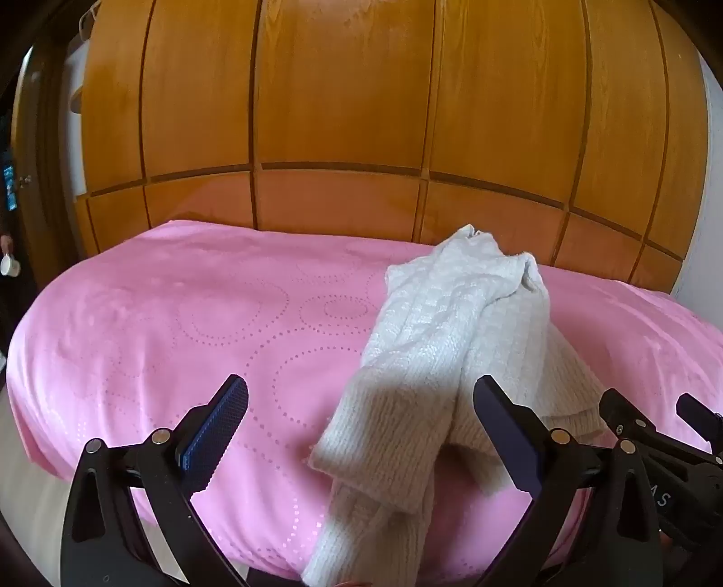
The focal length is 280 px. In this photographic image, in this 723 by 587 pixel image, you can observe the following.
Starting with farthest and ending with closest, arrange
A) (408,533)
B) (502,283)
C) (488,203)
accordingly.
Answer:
1. (488,203)
2. (502,283)
3. (408,533)

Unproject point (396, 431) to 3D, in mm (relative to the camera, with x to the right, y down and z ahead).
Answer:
(27, 89, 167)

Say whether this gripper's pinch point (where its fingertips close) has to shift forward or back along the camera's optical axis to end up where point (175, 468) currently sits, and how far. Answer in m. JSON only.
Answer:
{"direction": "back", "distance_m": 0.077}

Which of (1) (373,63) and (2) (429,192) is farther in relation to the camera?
(2) (429,192)

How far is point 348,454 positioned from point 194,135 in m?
0.747

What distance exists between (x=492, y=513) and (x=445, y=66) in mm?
682

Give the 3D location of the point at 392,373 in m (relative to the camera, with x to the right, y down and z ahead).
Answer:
(0.028, 0.057, 0.205)

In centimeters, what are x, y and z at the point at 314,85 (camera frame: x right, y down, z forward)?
(-8.6, -44.1, 44.7)

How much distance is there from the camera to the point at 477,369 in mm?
212

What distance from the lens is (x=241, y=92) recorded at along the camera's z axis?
0.460m

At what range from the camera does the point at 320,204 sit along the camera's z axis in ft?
2.024

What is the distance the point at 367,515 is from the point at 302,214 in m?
0.619

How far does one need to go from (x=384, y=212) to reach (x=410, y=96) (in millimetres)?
275

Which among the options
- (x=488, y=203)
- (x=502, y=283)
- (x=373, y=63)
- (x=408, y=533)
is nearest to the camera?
(x=408, y=533)

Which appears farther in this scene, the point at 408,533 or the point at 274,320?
the point at 274,320

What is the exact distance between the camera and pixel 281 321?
0.329m

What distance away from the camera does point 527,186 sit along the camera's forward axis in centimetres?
51.8

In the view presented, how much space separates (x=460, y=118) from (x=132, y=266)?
2.411 feet

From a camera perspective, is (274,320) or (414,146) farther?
(414,146)

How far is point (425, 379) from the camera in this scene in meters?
0.201

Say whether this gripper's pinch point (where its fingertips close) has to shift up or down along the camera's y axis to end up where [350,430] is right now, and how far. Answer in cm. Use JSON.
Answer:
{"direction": "down", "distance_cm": 5.1}

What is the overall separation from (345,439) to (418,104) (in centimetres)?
58.3

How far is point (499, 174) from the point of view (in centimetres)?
51.7

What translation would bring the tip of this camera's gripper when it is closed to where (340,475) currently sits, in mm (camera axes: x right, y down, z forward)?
(-9, 70, 9)

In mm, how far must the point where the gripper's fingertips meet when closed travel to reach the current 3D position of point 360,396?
68

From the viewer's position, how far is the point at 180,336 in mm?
282

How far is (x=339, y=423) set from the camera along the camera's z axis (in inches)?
6.71
